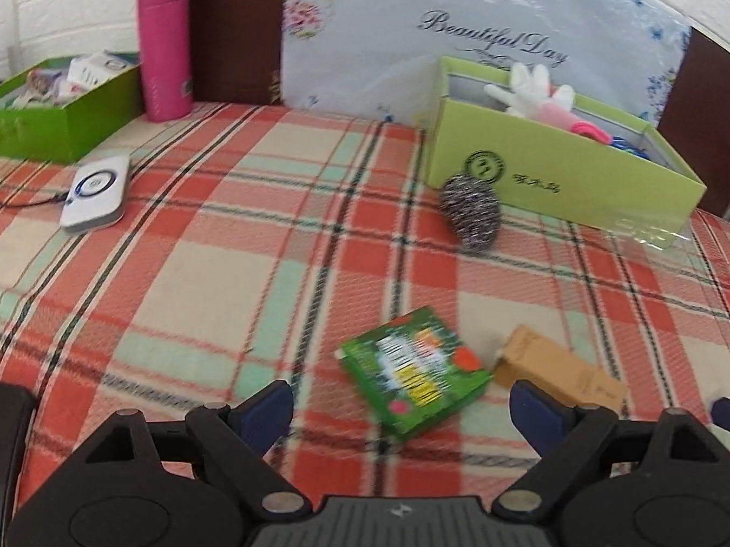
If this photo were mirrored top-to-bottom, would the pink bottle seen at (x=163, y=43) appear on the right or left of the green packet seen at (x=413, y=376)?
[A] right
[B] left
[B] left
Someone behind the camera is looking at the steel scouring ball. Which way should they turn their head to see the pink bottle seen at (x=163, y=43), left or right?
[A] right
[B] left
[B] left
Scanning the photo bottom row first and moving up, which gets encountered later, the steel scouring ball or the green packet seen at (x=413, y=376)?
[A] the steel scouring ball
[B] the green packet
[A] the steel scouring ball
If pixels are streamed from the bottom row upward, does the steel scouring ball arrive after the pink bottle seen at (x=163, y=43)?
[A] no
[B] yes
[A] no
